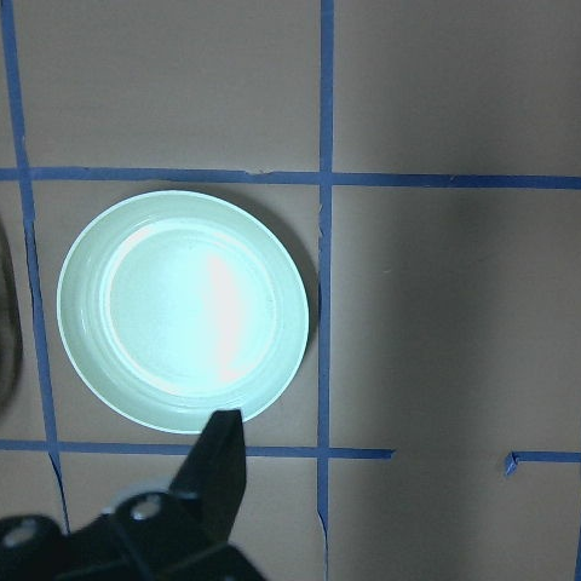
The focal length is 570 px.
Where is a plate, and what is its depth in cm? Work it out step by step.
Location: (183, 305)
Edges: (64, 342), (301, 278)
Span in pixels = √((301 − 64)² + (342 − 278)²) = 245 px
Physical span ≈ 19.9 cm
Distance from the camera = focal length × physical span / span in pixels = 570 × 19.9 / 245 = 46.3 cm
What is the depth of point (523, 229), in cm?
45.1
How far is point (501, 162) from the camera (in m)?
0.440
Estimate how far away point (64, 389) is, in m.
0.484
